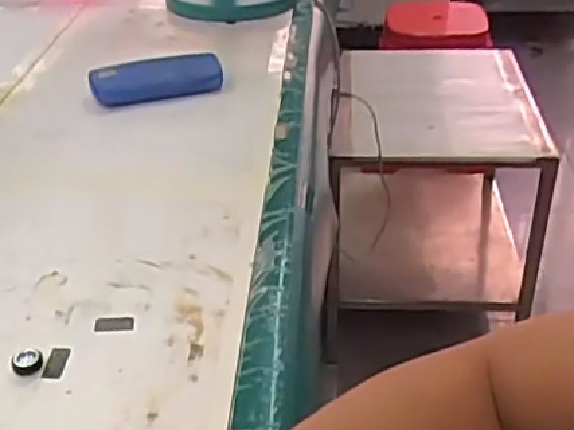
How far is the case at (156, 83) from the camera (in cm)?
89.5
